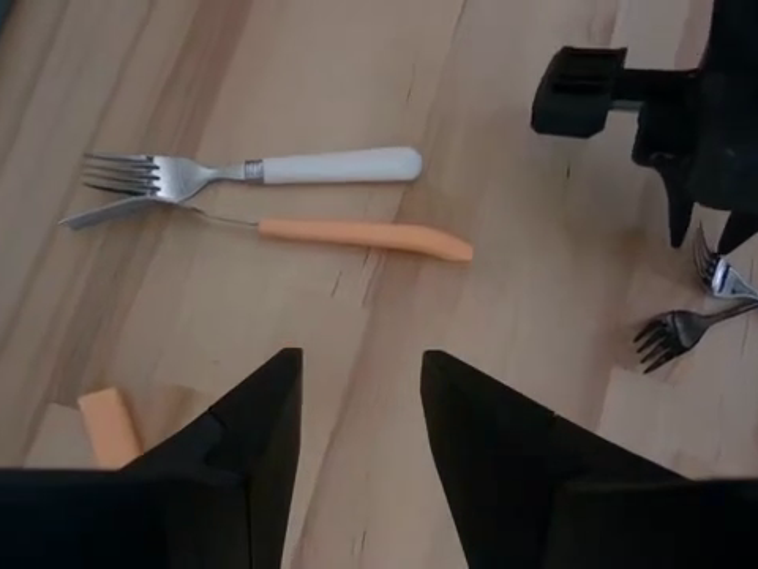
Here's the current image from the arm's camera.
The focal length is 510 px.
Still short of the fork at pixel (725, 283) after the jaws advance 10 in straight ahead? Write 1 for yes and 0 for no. 0
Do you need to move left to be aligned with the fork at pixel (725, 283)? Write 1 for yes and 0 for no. 0
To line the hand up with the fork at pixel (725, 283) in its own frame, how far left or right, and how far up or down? 8.7 in right and 1.6 in down
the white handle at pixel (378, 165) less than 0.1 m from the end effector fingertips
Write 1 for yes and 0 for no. 0
